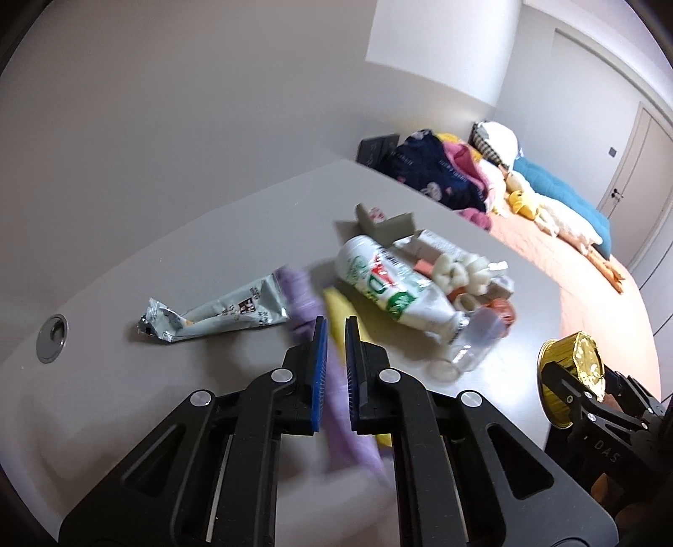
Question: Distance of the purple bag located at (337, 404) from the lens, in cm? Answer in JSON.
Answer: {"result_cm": 15.0}

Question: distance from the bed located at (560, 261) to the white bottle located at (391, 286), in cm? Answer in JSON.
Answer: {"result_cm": 127.2}

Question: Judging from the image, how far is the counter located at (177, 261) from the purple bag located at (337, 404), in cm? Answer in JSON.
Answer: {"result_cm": 23.3}

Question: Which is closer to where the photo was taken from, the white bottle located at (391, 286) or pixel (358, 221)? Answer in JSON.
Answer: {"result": "white bottle located at (391, 286)"}

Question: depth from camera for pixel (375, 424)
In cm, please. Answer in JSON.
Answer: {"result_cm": 6.4}

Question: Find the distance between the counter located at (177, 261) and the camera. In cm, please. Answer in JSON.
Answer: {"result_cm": 25.7}

